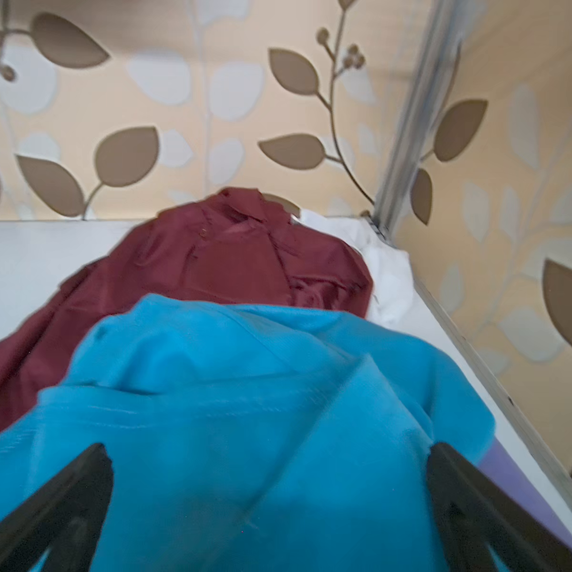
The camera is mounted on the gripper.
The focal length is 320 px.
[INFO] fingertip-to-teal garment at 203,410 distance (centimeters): 8
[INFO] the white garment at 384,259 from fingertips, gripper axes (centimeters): right by 14 / down by 6 / forward by 29
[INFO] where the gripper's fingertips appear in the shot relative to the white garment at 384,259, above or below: below
